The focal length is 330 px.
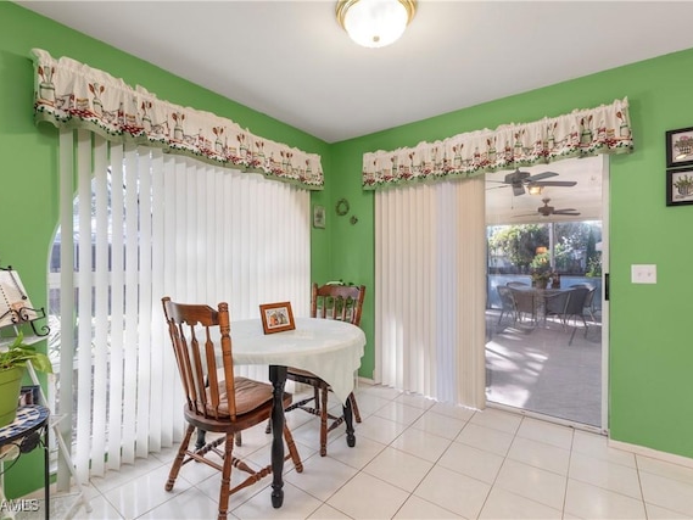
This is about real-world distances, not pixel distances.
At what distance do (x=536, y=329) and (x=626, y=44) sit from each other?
6.58 feet

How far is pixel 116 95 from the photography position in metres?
1.90

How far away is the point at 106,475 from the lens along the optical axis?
6.37ft

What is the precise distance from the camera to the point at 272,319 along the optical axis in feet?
6.60

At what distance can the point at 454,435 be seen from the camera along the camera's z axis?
2.43 metres

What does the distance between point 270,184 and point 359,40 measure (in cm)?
154

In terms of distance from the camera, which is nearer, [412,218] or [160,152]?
[160,152]

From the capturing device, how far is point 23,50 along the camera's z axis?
1.69 m

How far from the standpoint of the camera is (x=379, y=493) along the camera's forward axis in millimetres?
1814

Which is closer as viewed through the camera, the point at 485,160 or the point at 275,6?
the point at 275,6

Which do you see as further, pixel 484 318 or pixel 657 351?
pixel 484 318

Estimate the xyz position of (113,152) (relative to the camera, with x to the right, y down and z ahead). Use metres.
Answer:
(-1.38, -0.64, 1.98)

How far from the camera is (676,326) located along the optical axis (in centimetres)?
210

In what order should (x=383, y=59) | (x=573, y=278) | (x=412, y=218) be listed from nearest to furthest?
(x=383, y=59) < (x=573, y=278) < (x=412, y=218)

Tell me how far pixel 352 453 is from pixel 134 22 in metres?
2.86

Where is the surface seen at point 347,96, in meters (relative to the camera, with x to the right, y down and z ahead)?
(0.01, -1.30, 2.66)

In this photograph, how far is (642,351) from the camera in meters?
2.20

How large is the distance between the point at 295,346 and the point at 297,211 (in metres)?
1.83

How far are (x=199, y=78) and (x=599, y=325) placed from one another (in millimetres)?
3381

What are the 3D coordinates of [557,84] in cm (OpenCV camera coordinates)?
(156, -130, 249)

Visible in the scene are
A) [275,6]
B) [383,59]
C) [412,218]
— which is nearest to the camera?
[275,6]

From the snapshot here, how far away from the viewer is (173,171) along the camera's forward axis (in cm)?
227

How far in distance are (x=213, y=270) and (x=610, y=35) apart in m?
2.95
